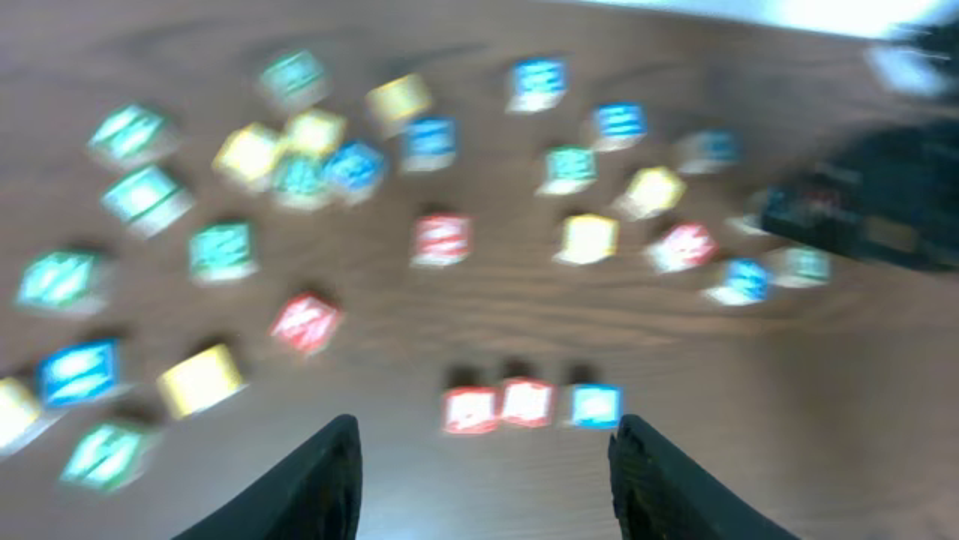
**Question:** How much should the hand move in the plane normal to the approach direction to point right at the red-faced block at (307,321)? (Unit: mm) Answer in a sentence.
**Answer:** To center the red-faced block at (307,321) on the tool axis, the gripper moves 118 millimetres to the left and 104 millimetres down.

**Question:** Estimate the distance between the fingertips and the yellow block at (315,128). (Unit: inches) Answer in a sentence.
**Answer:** The distance from the fingertips to the yellow block at (315,128) is 12.8 inches.

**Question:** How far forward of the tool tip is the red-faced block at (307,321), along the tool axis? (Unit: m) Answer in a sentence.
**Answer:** Depth-wise, along the approach, the red-faced block at (307,321) lies in front of the fingers by 0.209 metres.

